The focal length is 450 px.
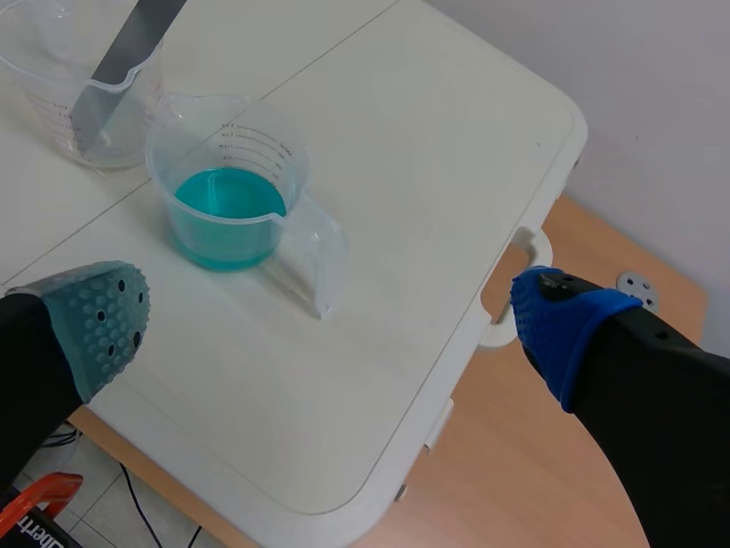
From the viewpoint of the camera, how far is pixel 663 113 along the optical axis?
58.6 centimetres

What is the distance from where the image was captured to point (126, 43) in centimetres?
28.9

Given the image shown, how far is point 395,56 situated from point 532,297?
45.1 centimetres

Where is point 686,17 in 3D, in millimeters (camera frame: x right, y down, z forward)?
(366, -295, 512)

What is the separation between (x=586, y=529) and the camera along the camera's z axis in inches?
19.41

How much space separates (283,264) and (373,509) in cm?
18.2

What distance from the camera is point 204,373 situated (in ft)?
0.96

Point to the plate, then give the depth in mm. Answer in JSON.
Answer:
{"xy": [129, 51], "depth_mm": 288}

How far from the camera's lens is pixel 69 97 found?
0.905ft

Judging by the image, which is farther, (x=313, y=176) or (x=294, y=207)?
(x=313, y=176)

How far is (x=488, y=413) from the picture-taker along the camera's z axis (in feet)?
1.66

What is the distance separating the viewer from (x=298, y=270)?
34.3 centimetres

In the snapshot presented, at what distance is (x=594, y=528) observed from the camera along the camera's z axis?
1.636 ft

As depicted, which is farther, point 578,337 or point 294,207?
point 294,207

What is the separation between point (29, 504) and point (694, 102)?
0.85 meters

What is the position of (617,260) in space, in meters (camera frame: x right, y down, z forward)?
(0.372, -0.016, 0.669)

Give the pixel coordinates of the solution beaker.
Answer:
(234, 200)

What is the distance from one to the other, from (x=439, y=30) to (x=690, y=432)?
560 millimetres

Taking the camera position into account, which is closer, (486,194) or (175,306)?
(175,306)
